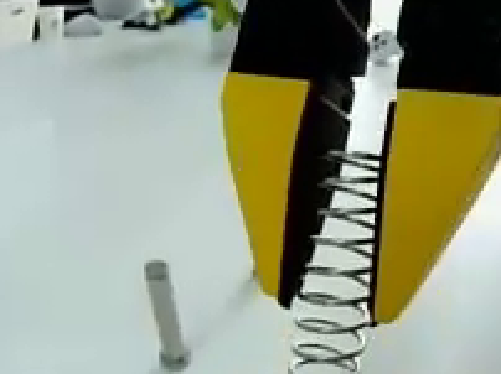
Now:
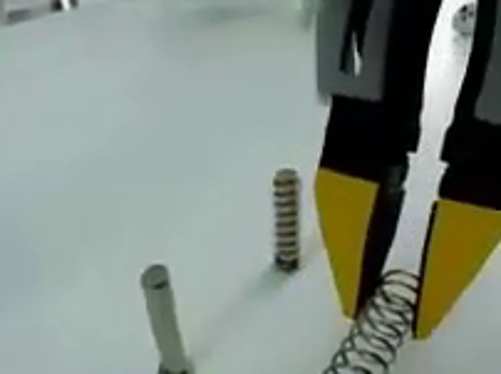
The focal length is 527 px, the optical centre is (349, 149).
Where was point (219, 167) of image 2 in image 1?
[112, 239]
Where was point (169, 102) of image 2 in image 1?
[66, 163]
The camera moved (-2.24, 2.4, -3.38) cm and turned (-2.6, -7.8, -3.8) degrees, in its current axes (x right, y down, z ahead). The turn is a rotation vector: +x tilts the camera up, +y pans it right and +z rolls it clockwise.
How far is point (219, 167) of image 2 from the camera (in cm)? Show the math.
Same point in image 1: (112, 239)
Lens distortion: too large to triangulate
Depth by eye ≈ 39.7 cm
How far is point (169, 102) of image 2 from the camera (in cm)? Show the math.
Same point in image 1: (66, 163)
Lens distortion: too large to triangulate
Depth by eye ≈ 52.3 cm
